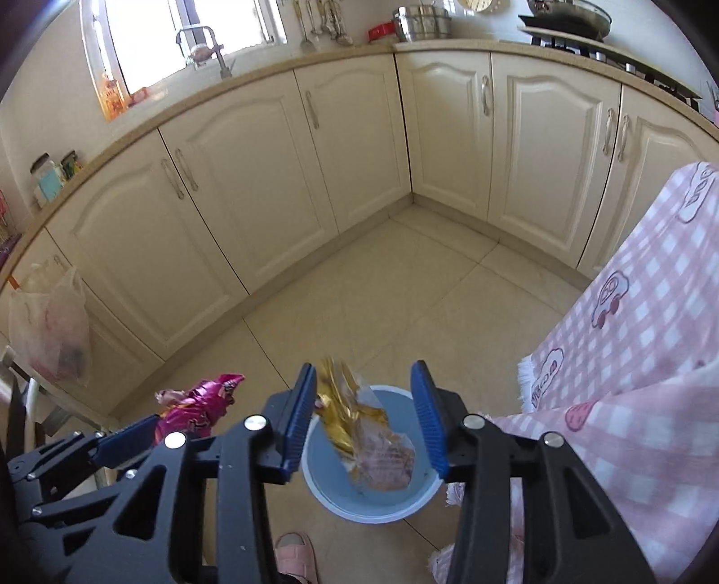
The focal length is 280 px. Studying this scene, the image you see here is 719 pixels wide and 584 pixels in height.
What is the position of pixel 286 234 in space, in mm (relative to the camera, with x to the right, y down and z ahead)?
(-272, -238, 955)

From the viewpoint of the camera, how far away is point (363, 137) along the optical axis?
0.916 metres

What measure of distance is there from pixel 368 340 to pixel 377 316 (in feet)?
0.305

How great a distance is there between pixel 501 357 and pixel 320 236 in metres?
0.784

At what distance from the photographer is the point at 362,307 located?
0.951 m

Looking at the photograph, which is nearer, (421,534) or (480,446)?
(480,446)

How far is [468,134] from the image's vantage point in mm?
813

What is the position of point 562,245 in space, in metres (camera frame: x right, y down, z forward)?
(0.711, -0.198, 0.782)

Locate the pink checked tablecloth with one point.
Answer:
(638, 360)

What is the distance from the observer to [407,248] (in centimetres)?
111.0

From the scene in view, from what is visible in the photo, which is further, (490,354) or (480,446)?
(490,354)

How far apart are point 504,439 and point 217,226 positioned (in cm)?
89.1

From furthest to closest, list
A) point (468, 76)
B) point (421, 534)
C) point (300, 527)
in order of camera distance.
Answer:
1. point (468, 76)
2. point (300, 527)
3. point (421, 534)

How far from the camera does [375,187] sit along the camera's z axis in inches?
43.44

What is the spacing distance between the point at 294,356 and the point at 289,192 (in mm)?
548

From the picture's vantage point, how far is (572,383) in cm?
20.0

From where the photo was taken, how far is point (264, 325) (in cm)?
96.9

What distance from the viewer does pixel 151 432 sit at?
0.115 metres
